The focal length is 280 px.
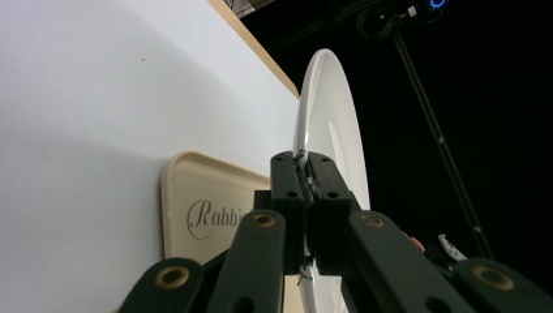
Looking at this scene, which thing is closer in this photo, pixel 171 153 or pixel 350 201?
pixel 350 201

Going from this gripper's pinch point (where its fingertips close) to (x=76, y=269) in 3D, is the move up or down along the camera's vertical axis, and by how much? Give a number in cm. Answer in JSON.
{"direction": "down", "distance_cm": 4.7}

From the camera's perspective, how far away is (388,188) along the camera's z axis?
1.343 m

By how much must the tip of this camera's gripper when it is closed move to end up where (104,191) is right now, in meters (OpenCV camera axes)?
(-0.107, 0.012, 0.047)

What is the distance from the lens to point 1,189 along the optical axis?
4.67 inches

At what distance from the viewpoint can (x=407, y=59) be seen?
1.189 m

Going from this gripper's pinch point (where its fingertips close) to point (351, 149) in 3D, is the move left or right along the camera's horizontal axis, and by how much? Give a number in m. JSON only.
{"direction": "right", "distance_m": 0.058}

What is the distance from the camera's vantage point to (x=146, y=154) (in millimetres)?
197

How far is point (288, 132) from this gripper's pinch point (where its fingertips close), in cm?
41.9

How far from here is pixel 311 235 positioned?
0.089 metres

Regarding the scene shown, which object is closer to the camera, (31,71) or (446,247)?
(31,71)

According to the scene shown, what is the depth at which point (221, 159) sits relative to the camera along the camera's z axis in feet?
0.864

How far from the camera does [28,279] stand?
0.385 ft

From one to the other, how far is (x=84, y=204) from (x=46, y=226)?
20 millimetres

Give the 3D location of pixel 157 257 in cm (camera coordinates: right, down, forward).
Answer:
(-7.6, 6.4, 17.9)

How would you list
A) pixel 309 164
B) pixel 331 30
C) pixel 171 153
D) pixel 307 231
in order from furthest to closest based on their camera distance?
pixel 331 30 > pixel 171 153 > pixel 309 164 > pixel 307 231

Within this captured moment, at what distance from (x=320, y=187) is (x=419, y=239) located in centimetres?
138.4

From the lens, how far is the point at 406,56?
1.180m

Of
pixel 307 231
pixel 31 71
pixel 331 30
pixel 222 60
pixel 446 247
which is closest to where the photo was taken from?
pixel 307 231

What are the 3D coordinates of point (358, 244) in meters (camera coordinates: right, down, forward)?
(0.019, 0.020, 0.064)

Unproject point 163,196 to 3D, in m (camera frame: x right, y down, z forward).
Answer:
(-0.076, 0.027, 0.191)

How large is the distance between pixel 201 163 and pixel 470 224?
1302 mm

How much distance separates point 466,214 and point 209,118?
4.187 feet

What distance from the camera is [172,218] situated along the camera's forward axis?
19.8 cm

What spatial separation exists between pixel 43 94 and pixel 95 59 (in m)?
0.048

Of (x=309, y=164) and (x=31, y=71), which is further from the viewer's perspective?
(x=31, y=71)
